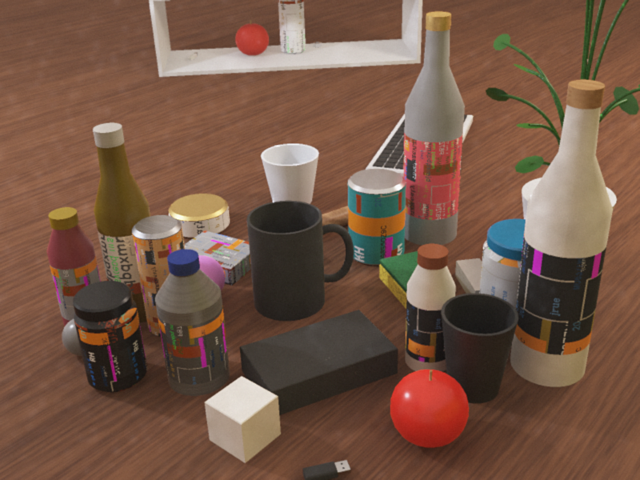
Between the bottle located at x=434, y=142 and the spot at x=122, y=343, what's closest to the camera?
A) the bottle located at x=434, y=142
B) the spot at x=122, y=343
B) the spot at x=122, y=343
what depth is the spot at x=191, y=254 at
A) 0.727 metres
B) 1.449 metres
A) 0.727 metres
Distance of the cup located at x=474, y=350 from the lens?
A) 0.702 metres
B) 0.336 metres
A) 0.702 metres
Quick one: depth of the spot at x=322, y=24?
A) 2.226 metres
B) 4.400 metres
A) 2.226 metres
